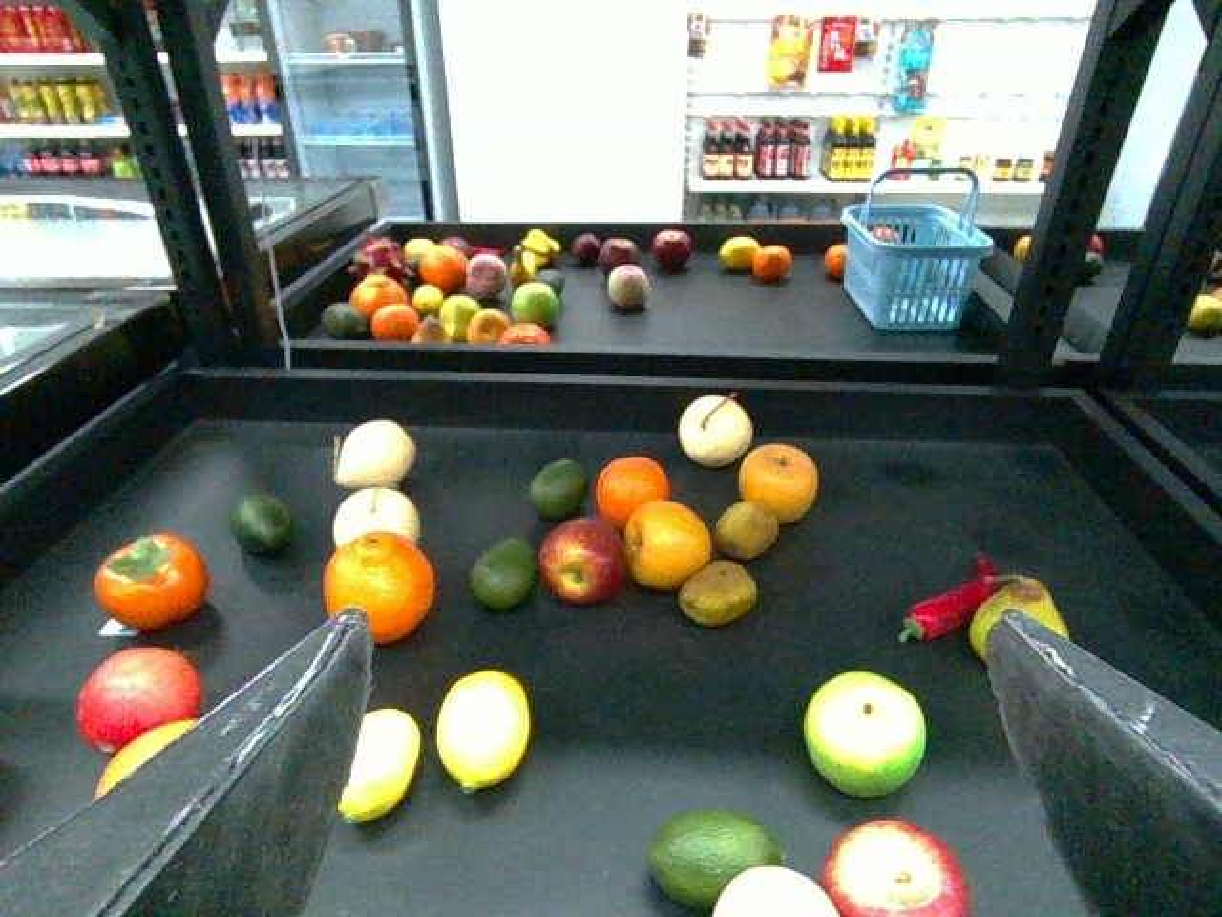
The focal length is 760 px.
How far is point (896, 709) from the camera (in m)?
0.533
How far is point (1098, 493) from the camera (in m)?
0.889
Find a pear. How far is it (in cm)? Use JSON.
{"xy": [1024, 593], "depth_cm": 62.4}
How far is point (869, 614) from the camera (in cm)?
71.5
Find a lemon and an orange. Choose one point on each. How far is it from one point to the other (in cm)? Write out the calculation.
Lemon: at (485, 711), depth: about 54.3 cm
Orange: at (379, 574), depth: about 64.4 cm
Difference across the image: about 13.6 cm
Depth difference = 64.4 - 54.3 = 10.1 cm
Total distance = sqrt(difference across the image^2 + depth difference^2) = sqrt(13.6^2 + 10.1^2) = 16.9 cm
